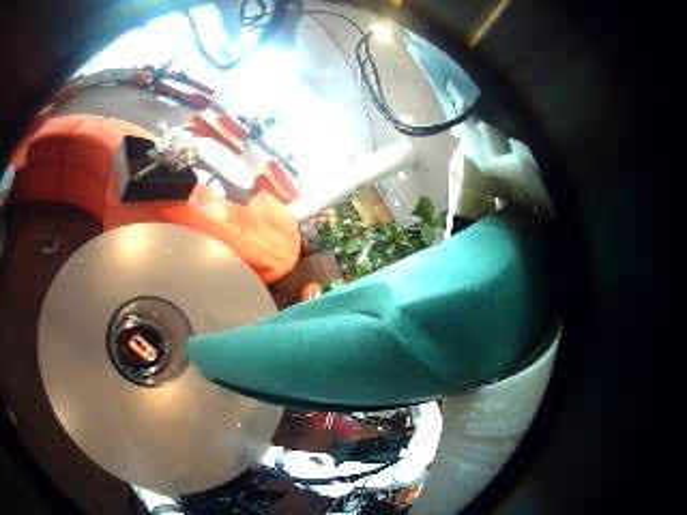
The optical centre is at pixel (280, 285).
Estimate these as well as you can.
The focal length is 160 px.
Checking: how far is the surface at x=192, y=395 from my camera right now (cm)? ~35.8 centimetres
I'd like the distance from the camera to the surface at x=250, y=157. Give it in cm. ~377.4 centimetres
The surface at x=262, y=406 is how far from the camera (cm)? ~51.9 centimetres
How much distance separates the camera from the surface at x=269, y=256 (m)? ~1.204 metres
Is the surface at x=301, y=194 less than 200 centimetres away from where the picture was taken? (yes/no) No
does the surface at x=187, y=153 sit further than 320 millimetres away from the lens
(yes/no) Yes
